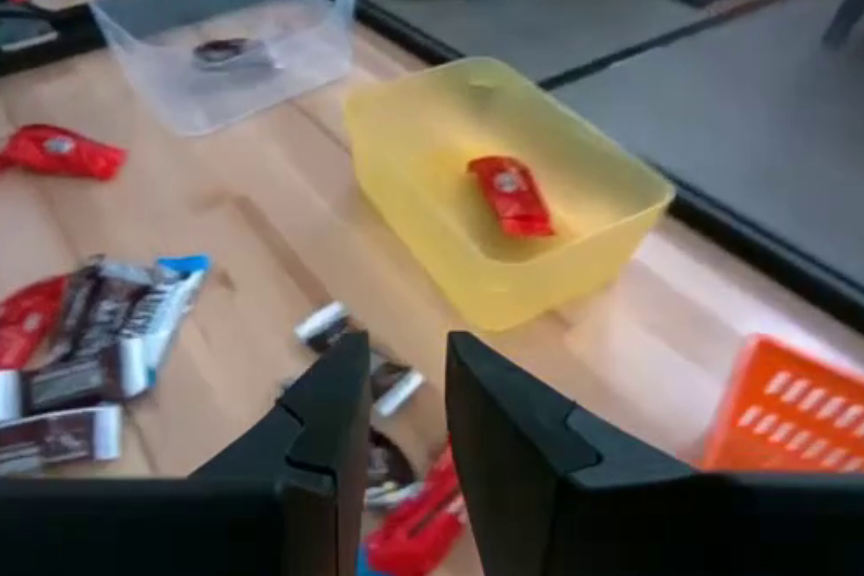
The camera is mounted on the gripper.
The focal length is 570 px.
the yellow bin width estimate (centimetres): 20
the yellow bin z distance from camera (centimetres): 28
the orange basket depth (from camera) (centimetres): 25
